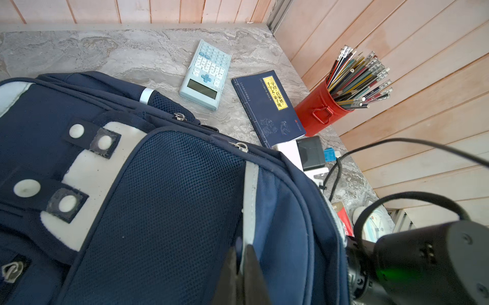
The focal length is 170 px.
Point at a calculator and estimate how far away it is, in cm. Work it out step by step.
Position in the image: (202, 85)
Opposite edges: (189, 67), (224, 81)
Apparent span = sqrt((224 - 189)**2 + (81 - 67)**2) = 38 px
Physical span ~ 7.8 cm
Depth = focal length * physical span / apparent span = 170 * 7.8 / 38 = 34.9 cm
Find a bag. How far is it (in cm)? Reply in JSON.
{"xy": [126, 189], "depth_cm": 14.1}
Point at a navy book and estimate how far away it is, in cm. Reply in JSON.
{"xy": [260, 91], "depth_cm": 43.4}
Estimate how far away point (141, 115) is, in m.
0.216
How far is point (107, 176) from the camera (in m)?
0.185
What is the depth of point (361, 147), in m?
0.568
